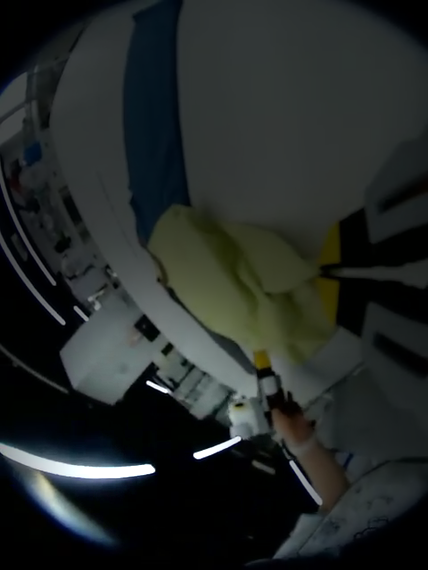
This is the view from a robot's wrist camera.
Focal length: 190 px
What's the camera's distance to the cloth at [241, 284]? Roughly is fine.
approx. 21 centimeters
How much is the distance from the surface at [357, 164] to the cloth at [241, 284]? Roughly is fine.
approx. 16 centimeters
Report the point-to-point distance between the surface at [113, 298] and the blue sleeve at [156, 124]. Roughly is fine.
approx. 269 centimeters
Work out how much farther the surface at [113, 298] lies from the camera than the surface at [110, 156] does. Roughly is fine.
approx. 204 centimeters
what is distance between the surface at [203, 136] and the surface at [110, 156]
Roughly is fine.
approx. 24 centimeters
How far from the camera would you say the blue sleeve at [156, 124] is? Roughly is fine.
approx. 14 centimeters
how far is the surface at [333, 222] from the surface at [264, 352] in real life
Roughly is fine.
approx. 26 centimeters
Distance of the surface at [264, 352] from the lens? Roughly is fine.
approx. 32 centimeters
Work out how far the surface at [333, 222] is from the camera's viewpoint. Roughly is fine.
approx. 13 centimeters
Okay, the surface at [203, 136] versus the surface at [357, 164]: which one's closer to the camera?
the surface at [357, 164]
